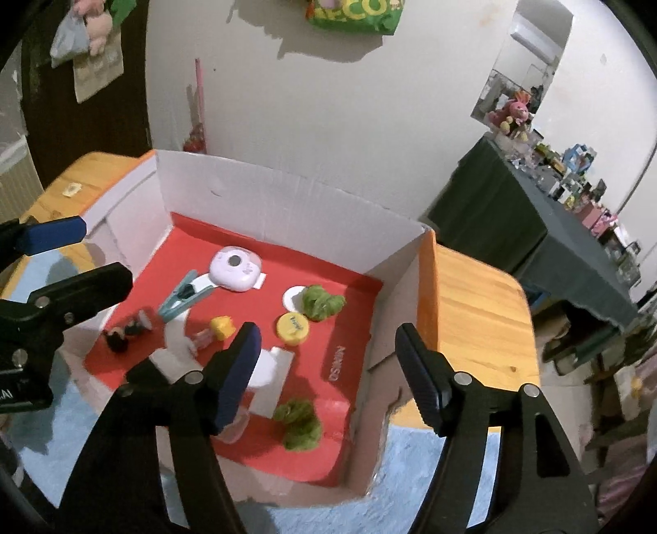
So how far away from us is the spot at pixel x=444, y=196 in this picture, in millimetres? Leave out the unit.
1195
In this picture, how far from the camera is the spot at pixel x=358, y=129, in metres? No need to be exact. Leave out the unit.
1.05
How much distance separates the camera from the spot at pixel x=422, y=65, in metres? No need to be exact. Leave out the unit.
0.75
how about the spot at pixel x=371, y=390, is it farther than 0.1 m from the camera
yes
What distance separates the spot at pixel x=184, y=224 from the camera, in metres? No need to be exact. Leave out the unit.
0.26
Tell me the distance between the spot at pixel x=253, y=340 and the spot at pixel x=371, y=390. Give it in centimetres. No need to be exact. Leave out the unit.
14
